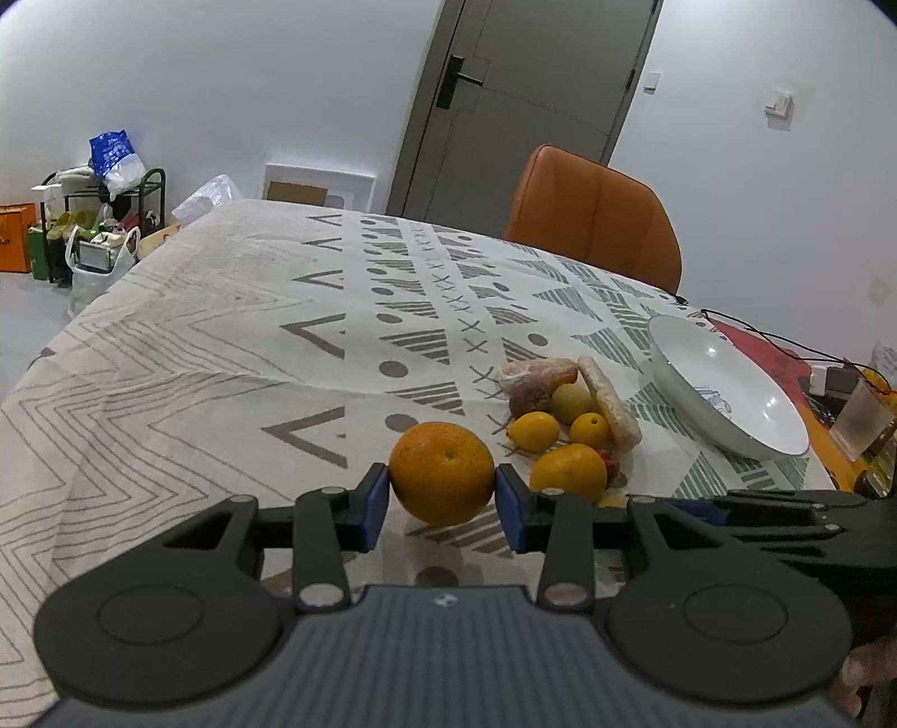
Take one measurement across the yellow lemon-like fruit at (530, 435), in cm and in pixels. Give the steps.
Physical size ≈ 2.5 cm
Opposite edges: (519, 446), (551, 416)
Apparent size = sqrt((551 - 519)^2 + (446 - 416)^2) = 44 px
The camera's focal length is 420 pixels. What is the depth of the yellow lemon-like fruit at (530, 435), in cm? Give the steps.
Distance from the camera = focal length * physical size / apparent size = 420 * 2.5 / 44 = 23.9 cm
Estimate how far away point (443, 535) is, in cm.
17.2
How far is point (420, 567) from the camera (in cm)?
15.5
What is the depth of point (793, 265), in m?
0.760
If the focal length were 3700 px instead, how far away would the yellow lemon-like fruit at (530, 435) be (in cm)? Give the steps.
Distance from the camera = focal length * physical size / apparent size = 3700 * 2.5 / 44 = 210.2 cm
